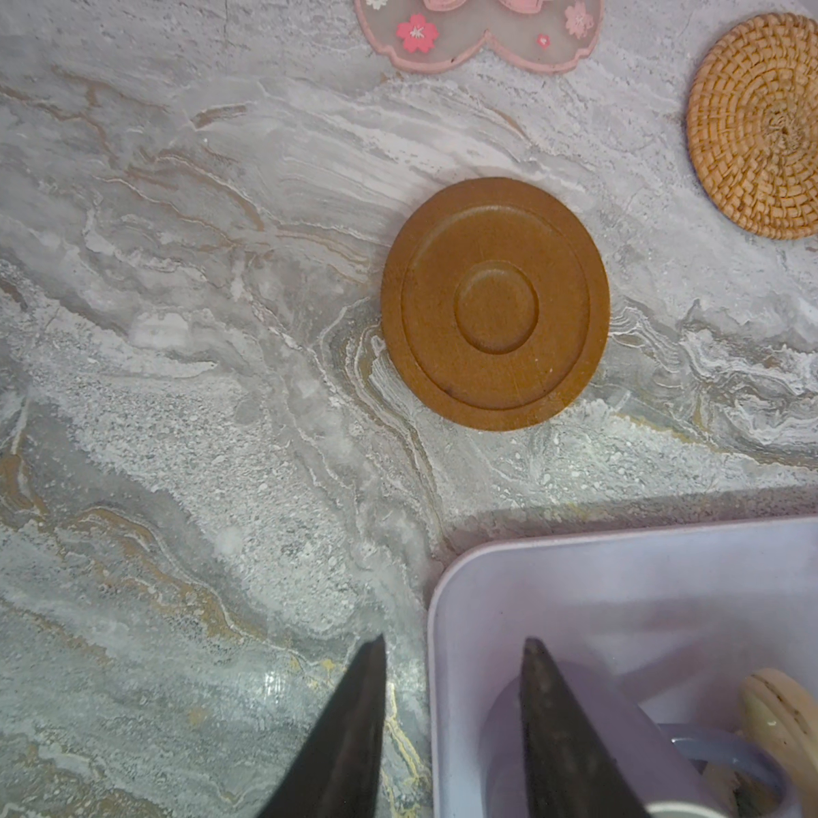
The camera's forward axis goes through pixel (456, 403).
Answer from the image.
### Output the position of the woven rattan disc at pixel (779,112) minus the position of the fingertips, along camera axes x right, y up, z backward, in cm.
(16.9, 19.1, -14.2)

